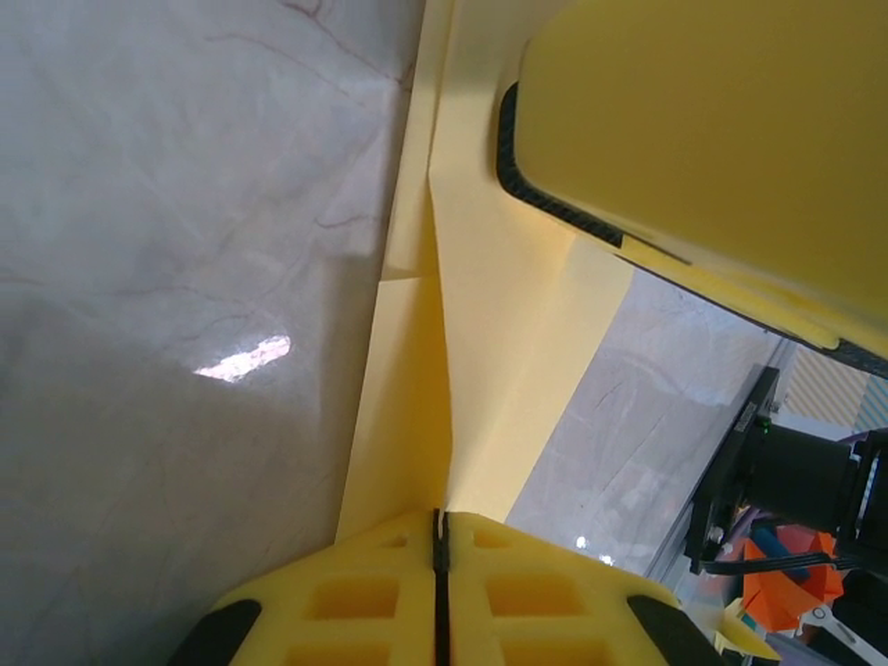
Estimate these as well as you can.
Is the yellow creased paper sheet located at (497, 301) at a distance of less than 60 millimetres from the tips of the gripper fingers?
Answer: Yes
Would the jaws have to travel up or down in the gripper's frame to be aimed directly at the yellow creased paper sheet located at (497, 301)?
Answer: Up
